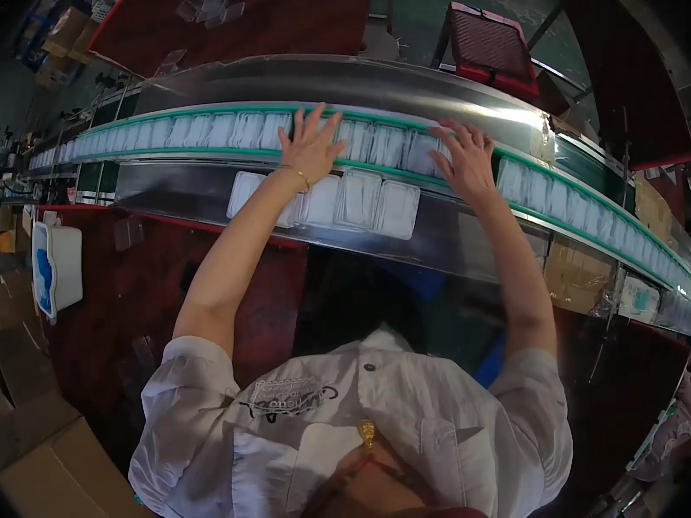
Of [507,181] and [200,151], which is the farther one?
[200,151]

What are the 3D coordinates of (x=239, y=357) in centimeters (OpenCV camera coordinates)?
(-23.9, 22.1, 53.5)

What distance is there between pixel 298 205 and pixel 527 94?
79.3 centimetres

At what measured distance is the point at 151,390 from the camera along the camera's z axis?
17.2cm

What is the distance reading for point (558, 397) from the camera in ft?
0.56

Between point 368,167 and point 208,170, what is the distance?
322 millimetres

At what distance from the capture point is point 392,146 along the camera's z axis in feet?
1.35

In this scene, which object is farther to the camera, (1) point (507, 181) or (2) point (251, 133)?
(2) point (251, 133)

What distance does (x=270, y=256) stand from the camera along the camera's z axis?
0.52m

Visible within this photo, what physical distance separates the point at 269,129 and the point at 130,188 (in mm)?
418

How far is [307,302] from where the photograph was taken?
1222mm

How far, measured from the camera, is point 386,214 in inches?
15.59

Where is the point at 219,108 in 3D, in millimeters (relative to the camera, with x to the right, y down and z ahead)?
(-255, -313, 436)

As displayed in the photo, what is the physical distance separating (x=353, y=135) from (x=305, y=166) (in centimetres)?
13.8

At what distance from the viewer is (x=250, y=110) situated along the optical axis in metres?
0.43

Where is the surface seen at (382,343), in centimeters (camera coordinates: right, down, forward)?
(6.6, 14.5, 44.0)

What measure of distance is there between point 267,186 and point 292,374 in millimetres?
231

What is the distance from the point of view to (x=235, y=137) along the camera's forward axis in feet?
1.44

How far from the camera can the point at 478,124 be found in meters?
0.41

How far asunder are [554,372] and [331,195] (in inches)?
15.16
